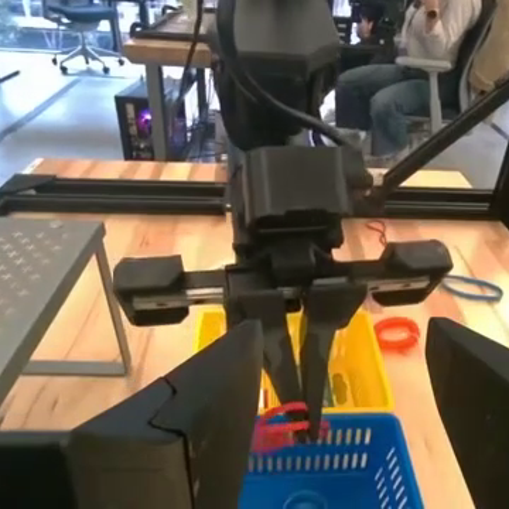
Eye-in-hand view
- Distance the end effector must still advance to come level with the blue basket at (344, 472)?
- Something like 0.172 m.
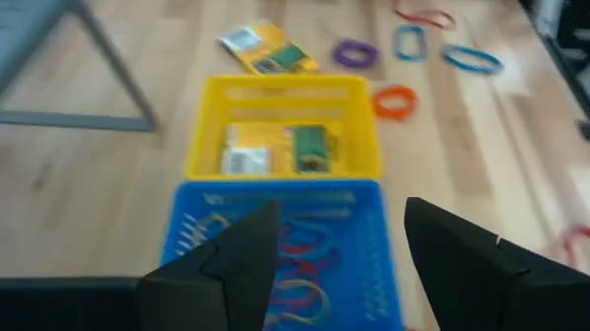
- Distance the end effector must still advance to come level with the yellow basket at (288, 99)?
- Something like 0.227 m.
